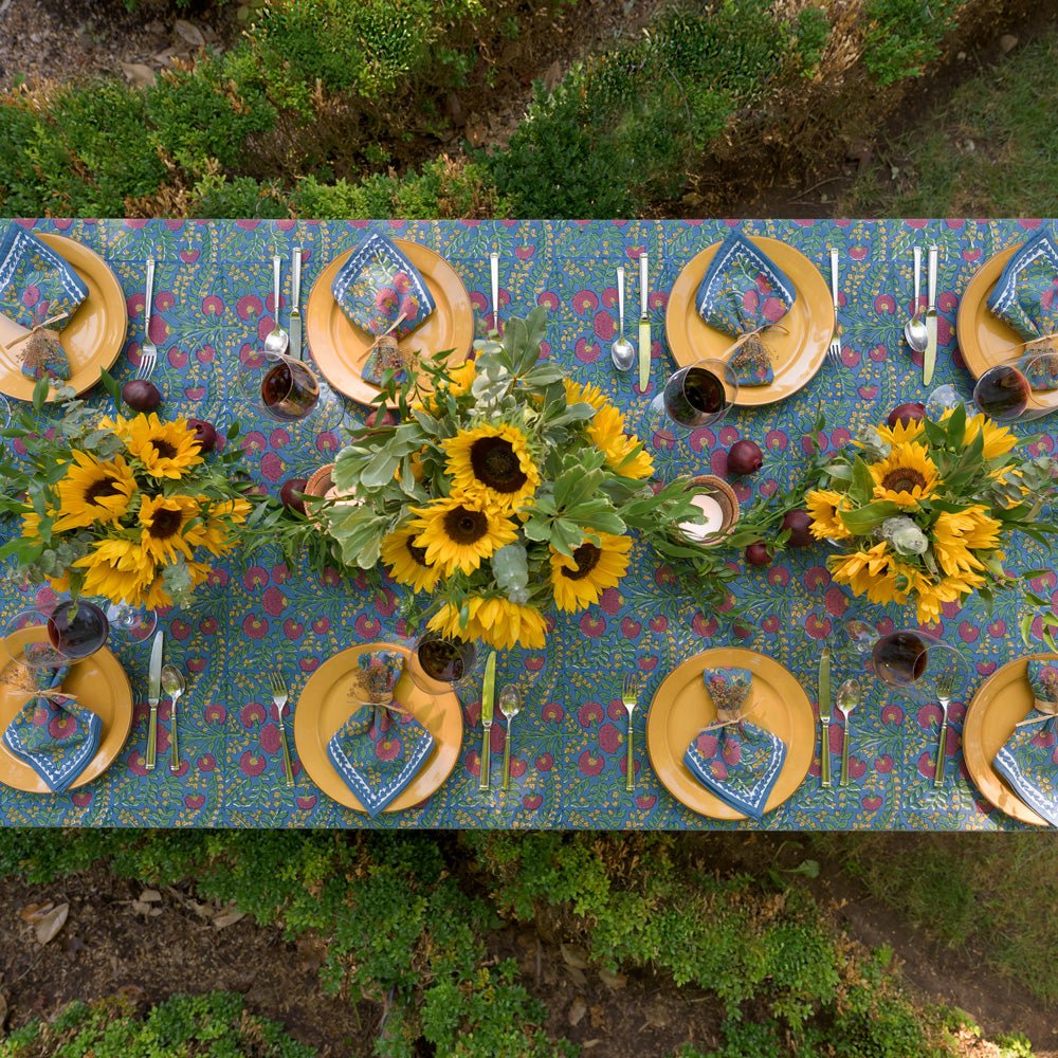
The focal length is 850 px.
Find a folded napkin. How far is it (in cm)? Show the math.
Position in the image: (378, 735)
Endpoints: (374, 816), (382, 651)
Span in pixels = sqrt((382 - 374)^2 + (816 - 651)^2) = 165 px
Real span: about 27.1 cm
Depth = focal length * real span / span in pixels = 850 * 27.1 / 165 = 139.6 cm
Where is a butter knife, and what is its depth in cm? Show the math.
Position in the image: (824, 714)
Endpoints: (824, 646), (825, 786)
Span in pixels = sqrt((825 - 824)^2 + (786 - 646)^2) = 140 px
Real span: about 23.2 cm
Depth = focal length * real span / span in pixels = 850 * 23.2 / 140 = 140.9 cm
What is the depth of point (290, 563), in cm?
138.0
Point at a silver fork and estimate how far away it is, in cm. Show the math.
Position in the image: (147, 343)
Endpoints: (145, 378), (150, 257)
Span in pixels = sqrt((150 - 145)^2 + (378 - 257)^2) = 121 px
Real span: about 20.1 cm
Depth = focal length * real span / span in pixels = 850 * 20.1 / 121 = 141.2 cm
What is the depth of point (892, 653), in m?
1.366
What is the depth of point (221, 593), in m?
1.421
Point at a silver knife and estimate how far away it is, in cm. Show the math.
Position in the image: (153, 697)
Endpoints: (149, 770), (159, 631)
Span in pixels = sqrt((159 - 149)^2 + (770 - 631)^2) = 139 px
Real span: about 23.1 cm
Depth = focal length * real span / span in pixels = 850 * 23.1 / 139 = 141.3 cm
